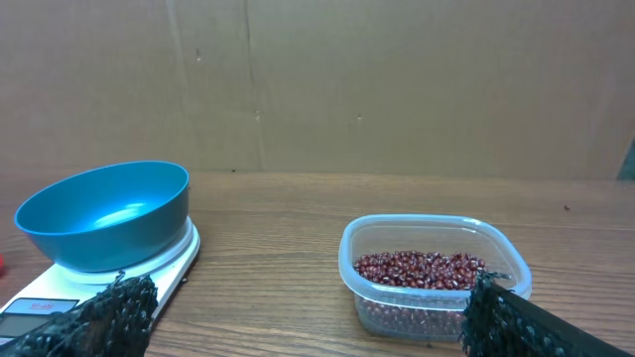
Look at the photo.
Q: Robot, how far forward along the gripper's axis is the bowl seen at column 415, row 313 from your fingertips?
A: 12.1 cm
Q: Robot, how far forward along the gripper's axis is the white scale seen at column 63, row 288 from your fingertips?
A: 18.1 cm
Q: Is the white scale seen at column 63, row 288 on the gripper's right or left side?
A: left
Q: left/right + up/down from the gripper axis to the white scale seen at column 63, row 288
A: 26.4 cm to the left, 17.2 cm down
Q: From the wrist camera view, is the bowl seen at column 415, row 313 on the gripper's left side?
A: no
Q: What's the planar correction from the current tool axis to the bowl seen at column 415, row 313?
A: 8.1 cm to the right, 13.9 cm down
